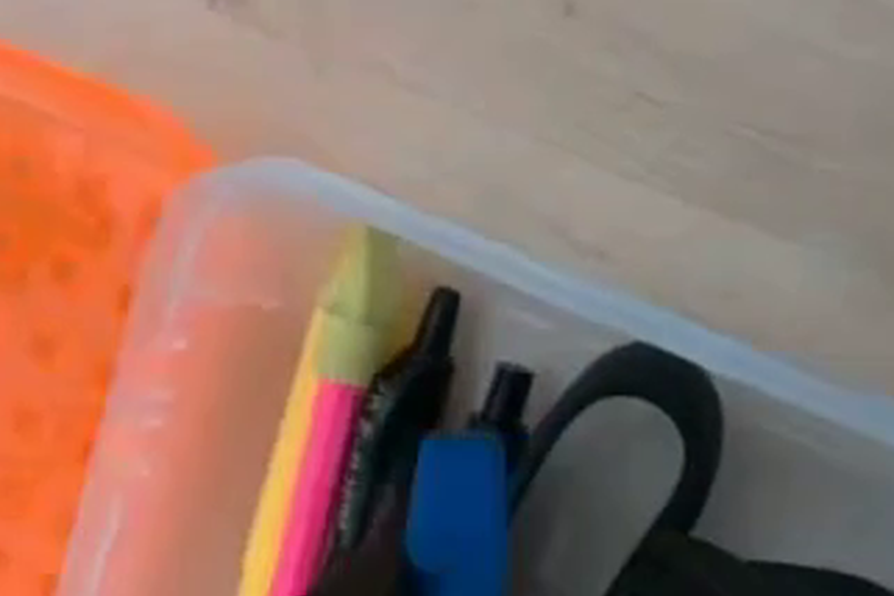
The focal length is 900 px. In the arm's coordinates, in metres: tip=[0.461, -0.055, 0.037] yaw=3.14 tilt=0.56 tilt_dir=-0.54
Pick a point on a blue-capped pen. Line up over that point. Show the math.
Blue-capped pen: at (452, 547)
Going straight down, the gripper lands at: (531, 564)
Gap right in the picture ≈ -0.002 m
Gap up in the picture ≈ 0.006 m
Picture right, in the arm's axes = (cos(yaw), sin(yaw)) = (cos(3.14), sin(3.14)) = (-1.000, 0.002)
Picture up, in the arm's axes = (-sin(yaw), cos(yaw)) = (-0.002, -1.000)
Move = gap right · picture right + gap up · picture up = -0.002 · (-1.000, 0.002) + 0.006 · (-0.002, -1.000) = (0.002, -0.006) m
New position = tip + move = (0.461, -0.055) + (0.002, -0.006) = (0.463, -0.061) m
Length of the move = √(0.002² + (-0.006)²) = 0.006 m
Lined up to begin with (within 0.02 m)? 0.006 < 0.02, so yes
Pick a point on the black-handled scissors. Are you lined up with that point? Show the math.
Black-handled scissors: at (622, 449)
Going straight down, the gripper lands at: (531, 564)
Gap right in the picture ≈ 0.001 m
Gap up in the picture ≈ 0.011 m
Picture right, in the arm's axes = (cos(yaw), sin(yaw)) = (cos(3.14), sin(3.14)) = (-1.000, 0.002)
Picture up, in the arm's axes = (-sin(yaw), cos(yaw)) = (-0.002, -1.000)
Move = gap right · picture right + gap up · picture up = 0.001 · (-1.000, 0.002) + 0.011 · (-0.002, -1.000) = (-0.001, -0.011) m
New position = tip + move = (0.461, -0.055) + (-0.001, -0.011) = (0.460, -0.066) m
Length of the move = √((-0.001)² + (-0.011)²) = 0.011 m
Lined up (within 0.02 m)? 0.011 < 0.02, so yes
